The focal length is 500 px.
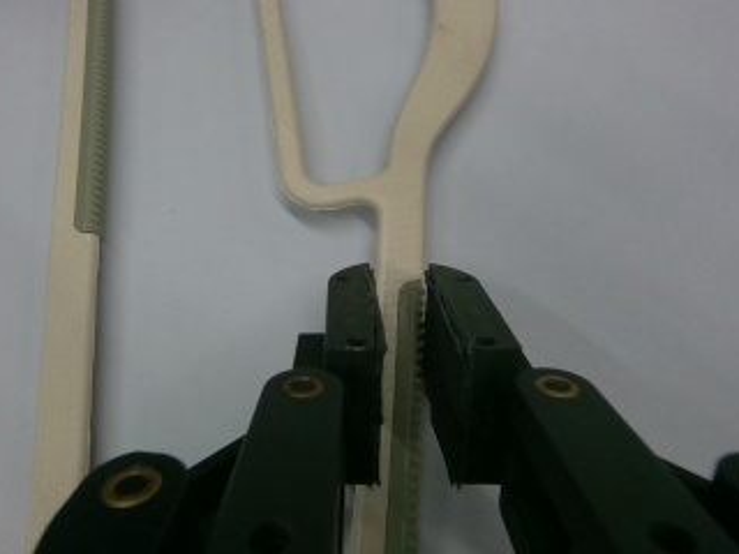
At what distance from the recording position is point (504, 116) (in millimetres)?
137

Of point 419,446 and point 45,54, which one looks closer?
point 419,446

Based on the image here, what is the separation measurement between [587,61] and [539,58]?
13 mm

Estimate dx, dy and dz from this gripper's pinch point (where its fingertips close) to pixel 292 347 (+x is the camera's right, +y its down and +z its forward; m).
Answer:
(-0.023, 0.009, 0.000)

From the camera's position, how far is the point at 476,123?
0.135 m

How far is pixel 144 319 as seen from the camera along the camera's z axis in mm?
117

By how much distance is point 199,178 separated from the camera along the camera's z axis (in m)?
0.131

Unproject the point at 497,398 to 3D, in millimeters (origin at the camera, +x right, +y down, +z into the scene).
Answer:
(19, 18, 74)

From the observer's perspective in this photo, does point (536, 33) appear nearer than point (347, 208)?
No

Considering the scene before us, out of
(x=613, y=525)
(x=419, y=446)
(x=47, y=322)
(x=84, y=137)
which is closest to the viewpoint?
(x=613, y=525)

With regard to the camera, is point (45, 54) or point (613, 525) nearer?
point (613, 525)

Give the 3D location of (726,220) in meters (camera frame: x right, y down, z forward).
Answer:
(0.086, -0.014, 0.124)

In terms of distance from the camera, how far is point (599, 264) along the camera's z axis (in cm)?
12.0

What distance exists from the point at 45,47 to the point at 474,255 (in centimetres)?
14.3

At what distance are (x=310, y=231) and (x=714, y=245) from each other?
9.7cm

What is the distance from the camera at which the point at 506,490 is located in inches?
2.92

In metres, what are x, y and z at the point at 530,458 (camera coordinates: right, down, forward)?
(0.020, 0.023, 0.063)

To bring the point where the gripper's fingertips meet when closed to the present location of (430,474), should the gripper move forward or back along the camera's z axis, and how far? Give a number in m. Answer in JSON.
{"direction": "back", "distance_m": 0.025}

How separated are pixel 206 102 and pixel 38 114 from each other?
0.049m

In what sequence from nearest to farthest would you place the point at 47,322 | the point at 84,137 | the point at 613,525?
the point at 613,525
the point at 47,322
the point at 84,137

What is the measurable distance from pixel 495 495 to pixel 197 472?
6.5 centimetres

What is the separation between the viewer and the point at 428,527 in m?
0.087

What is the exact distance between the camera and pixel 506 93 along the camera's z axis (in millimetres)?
139

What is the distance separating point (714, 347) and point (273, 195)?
0.355ft

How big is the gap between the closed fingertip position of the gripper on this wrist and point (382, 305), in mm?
17

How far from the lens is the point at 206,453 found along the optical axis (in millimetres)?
102

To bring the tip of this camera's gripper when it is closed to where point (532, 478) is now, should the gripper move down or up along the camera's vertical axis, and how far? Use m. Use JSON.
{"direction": "down", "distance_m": 0.020}
